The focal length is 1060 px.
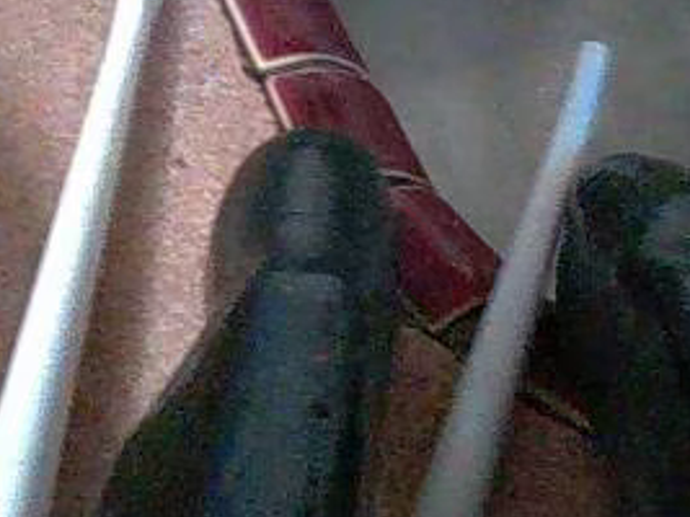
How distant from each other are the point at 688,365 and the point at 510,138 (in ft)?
0.796

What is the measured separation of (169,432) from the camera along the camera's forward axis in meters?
0.069

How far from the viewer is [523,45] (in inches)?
12.70

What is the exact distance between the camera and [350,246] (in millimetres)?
89

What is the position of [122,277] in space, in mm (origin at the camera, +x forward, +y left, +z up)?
(112, 23, -2)

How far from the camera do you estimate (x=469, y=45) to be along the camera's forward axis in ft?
1.055

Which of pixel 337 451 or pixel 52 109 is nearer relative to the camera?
pixel 337 451

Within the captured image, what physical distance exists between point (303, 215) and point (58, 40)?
54 millimetres

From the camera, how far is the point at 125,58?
0.413 feet

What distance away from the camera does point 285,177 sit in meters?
0.101

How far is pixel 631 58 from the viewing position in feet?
1.050

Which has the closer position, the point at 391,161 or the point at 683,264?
the point at 683,264

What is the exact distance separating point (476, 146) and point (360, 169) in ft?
0.678

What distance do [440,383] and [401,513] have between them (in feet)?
0.046

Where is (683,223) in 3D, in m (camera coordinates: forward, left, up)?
(0.085, -0.028, 0.003)

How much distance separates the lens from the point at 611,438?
8.7 centimetres

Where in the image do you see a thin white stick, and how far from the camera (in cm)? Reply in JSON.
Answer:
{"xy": [487, 396], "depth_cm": 9.7}

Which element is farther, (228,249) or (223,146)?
(223,146)
